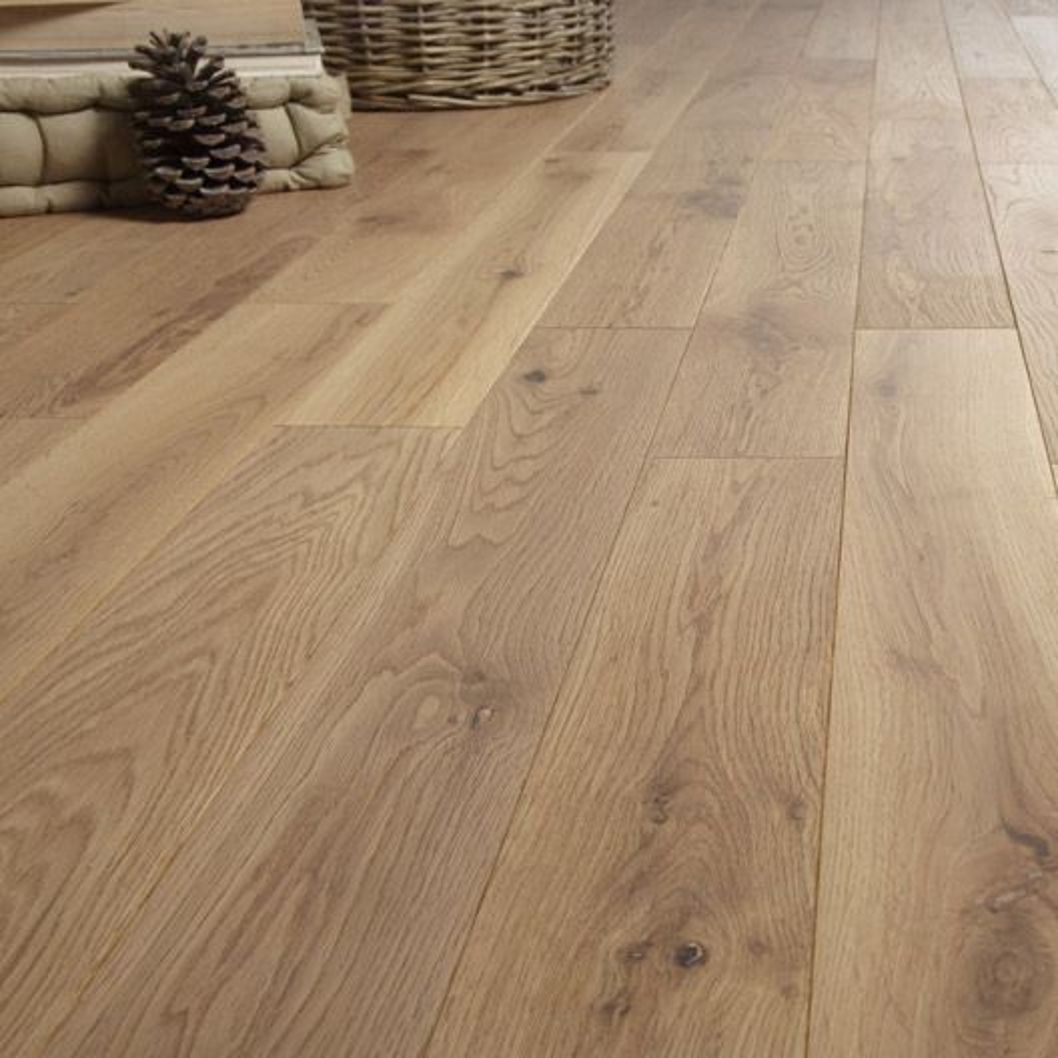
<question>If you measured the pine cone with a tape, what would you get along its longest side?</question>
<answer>approximately 0.14 metres</answer>
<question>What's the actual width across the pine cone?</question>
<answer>approximately 0.08 metres</answer>
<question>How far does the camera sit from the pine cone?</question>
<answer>approximately 1.88 metres</answer>
